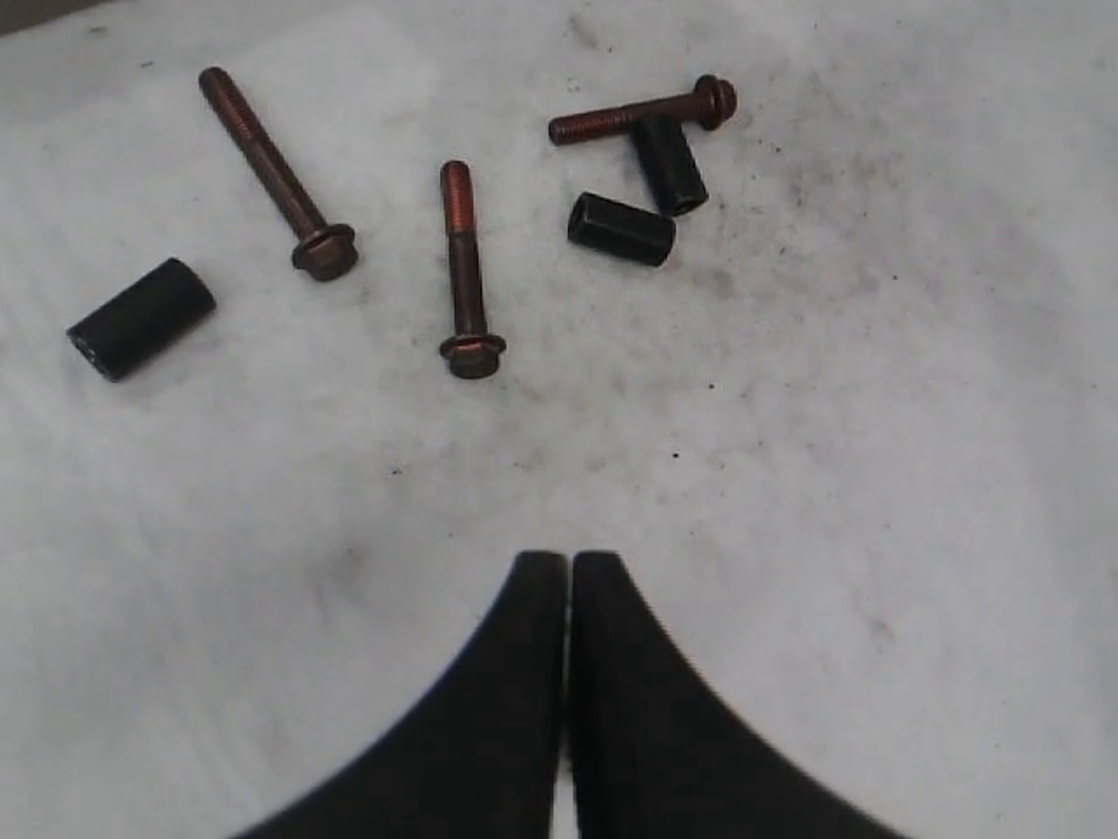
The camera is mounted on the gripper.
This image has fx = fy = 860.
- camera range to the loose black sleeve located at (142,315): 23 cm.
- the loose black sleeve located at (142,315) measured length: 3 cm.
